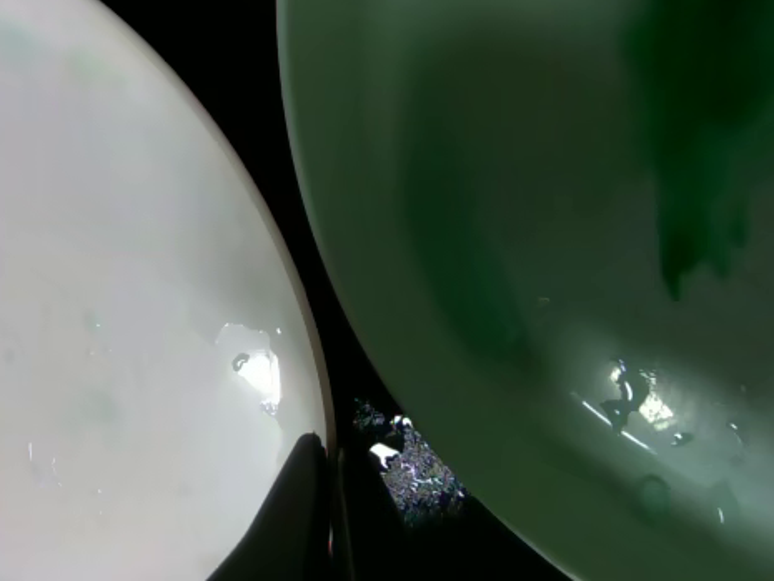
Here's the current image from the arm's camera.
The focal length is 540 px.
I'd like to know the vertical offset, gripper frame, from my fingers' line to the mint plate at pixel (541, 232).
4 cm up
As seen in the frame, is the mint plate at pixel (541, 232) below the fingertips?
no
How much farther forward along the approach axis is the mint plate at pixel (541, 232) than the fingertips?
1 cm
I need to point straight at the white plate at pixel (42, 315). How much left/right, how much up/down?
6 cm to the left and 1 cm up
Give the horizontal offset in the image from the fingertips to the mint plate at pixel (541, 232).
4 cm to the right
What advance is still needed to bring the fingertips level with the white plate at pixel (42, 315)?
3 cm
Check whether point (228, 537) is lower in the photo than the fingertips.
yes
